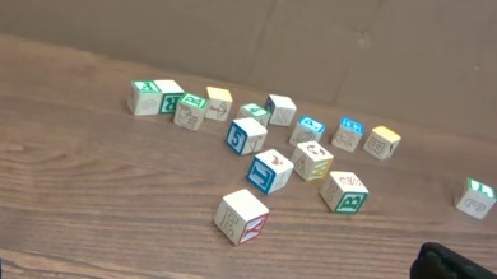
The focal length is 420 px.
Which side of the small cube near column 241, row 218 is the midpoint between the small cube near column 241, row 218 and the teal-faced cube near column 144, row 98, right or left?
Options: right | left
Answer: left
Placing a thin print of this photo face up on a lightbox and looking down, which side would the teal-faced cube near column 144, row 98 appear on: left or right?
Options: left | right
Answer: left
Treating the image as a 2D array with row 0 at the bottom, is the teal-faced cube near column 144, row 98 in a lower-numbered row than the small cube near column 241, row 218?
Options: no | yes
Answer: no
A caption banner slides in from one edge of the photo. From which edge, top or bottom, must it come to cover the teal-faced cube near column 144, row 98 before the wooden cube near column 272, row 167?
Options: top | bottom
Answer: top
